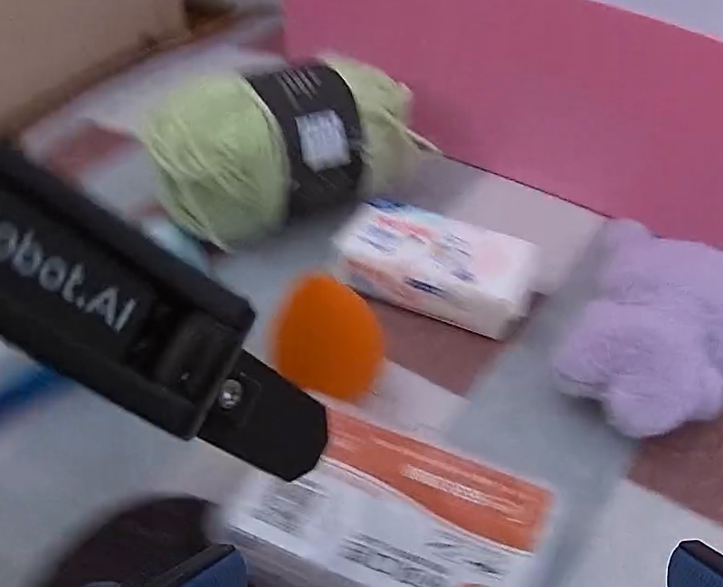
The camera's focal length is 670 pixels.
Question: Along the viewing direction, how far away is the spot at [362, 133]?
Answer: roughly 29.2 cm

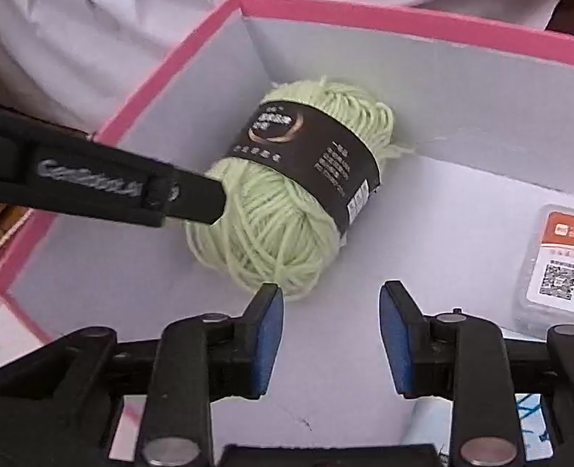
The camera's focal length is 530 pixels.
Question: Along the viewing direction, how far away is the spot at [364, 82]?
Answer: roughly 28.2 cm

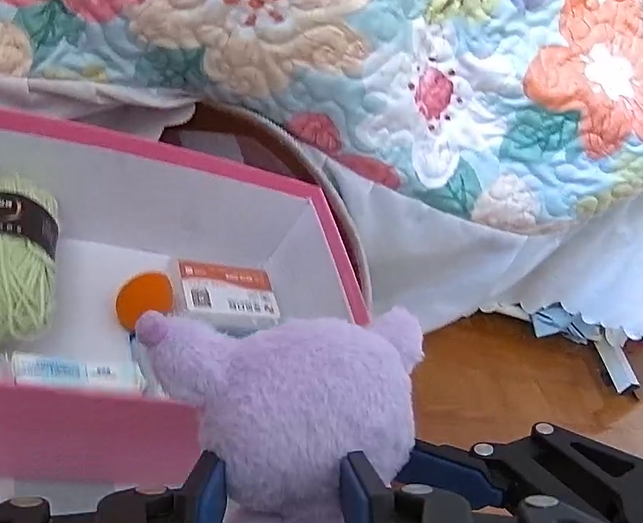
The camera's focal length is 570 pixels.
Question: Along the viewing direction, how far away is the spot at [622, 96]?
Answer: roughly 43.7 cm

